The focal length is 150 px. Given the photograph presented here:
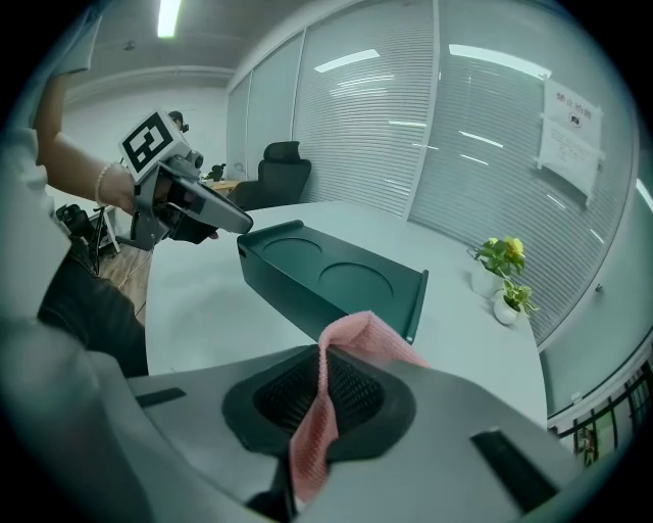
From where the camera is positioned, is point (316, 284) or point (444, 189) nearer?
point (316, 284)

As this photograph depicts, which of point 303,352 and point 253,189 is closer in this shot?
point 303,352

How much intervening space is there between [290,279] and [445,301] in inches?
11.55

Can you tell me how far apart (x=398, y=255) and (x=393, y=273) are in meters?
0.232

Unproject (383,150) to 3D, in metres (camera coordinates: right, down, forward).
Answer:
(0.309, -0.621, 0.692)

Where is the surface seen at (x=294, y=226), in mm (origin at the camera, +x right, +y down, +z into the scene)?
(-58, -71, 272)

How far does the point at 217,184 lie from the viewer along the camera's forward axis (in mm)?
1461

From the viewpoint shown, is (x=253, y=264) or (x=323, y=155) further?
(x=323, y=155)

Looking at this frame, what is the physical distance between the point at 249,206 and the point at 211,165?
80.27 inches

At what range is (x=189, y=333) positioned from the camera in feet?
0.498

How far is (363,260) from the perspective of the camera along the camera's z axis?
0.201 metres

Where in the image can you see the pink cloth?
(315,429)

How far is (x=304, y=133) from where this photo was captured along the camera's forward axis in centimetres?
96.9

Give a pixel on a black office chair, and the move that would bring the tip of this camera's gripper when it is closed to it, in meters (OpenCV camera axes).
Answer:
(280,168), offset (-0.353, -0.813, 0.951)

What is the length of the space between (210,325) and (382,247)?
0.415 meters

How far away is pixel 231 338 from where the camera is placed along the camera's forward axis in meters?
0.161

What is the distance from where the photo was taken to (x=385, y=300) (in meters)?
0.144

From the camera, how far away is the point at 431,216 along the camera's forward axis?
0.661 metres

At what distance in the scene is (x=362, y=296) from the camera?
5.79 inches
